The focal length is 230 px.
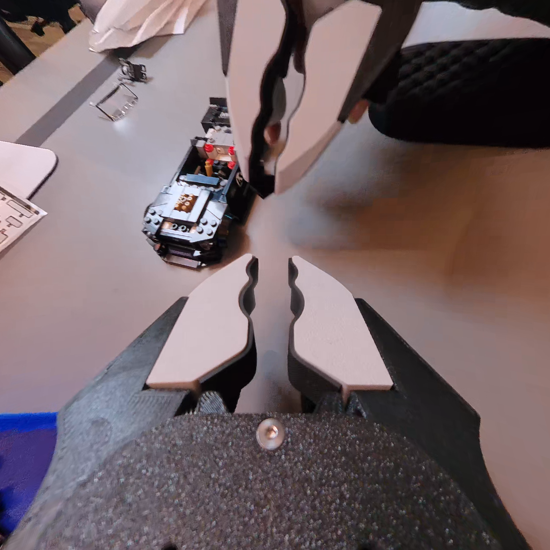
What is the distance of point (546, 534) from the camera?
0.365ft

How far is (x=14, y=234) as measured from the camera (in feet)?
0.763

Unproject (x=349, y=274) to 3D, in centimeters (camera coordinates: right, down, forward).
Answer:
(5.6, 0.0, 17.5)

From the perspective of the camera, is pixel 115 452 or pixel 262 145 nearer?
pixel 115 452

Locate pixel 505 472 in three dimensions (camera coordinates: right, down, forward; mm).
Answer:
(121, 104, 122)

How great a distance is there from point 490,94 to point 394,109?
0.248ft

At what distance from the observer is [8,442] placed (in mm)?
160

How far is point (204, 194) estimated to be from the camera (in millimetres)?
185

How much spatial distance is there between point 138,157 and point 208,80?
5.63 inches

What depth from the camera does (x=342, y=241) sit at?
18.6 centimetres

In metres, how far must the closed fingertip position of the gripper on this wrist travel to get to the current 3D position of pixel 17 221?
0.282

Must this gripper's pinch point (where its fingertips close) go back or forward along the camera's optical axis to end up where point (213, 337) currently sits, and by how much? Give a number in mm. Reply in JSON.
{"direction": "back", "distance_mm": 68}

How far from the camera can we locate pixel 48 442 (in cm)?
15.7

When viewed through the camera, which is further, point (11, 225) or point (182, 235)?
point (11, 225)

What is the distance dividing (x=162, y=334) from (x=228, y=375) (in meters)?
0.027

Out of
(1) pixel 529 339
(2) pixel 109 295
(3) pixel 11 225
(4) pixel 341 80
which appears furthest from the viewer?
(3) pixel 11 225

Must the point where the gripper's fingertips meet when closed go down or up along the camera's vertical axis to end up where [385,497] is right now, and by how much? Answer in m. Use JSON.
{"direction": "down", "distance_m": 0.049}

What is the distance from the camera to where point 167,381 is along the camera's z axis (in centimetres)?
6.2

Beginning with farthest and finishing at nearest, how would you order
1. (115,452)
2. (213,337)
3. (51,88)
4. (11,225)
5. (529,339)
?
(51,88) > (11,225) > (529,339) > (213,337) > (115,452)

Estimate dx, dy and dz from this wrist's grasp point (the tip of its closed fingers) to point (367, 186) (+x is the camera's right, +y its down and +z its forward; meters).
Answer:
(0.083, -0.069, 0.060)

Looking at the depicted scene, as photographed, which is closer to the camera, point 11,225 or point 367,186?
point 367,186

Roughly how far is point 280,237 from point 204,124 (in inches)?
5.61

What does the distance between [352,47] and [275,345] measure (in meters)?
0.167

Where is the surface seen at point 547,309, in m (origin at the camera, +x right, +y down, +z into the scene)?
(0.175, 0.022, 0.148)

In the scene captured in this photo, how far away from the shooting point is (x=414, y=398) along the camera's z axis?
0.060 metres

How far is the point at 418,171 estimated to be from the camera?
0.202m

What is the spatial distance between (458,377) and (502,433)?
3.2 cm
